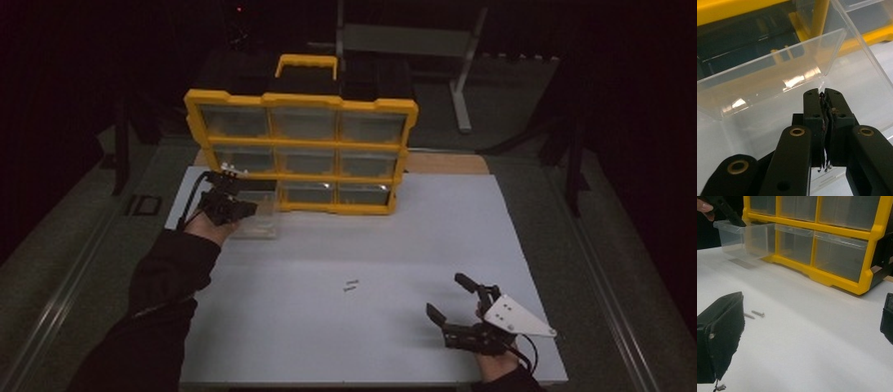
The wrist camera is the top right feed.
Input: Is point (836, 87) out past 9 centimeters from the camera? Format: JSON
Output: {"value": true}
